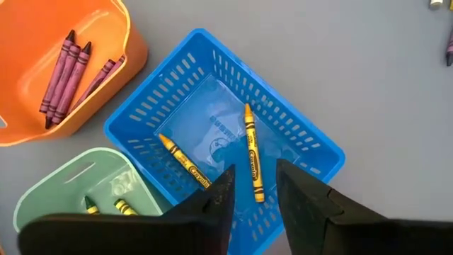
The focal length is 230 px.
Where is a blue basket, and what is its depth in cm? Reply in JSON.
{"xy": [185, 105], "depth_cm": 22.9}
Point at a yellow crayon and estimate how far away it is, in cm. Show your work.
Location: (253, 155)
Opposite edges: (246, 103), (260, 202)
Span in pixels = √((260 - 246)² + (202 - 103)²) = 100 px
Actual span ≈ 9.2 cm
Distance = focal length · actual span / span in pixels = 230 · 9.2 / 100 = 21.2 cm
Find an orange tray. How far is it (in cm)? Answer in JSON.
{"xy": [37, 22], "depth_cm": 21.4}
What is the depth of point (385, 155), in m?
0.214
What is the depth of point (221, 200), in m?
0.065
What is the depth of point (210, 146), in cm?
22.4
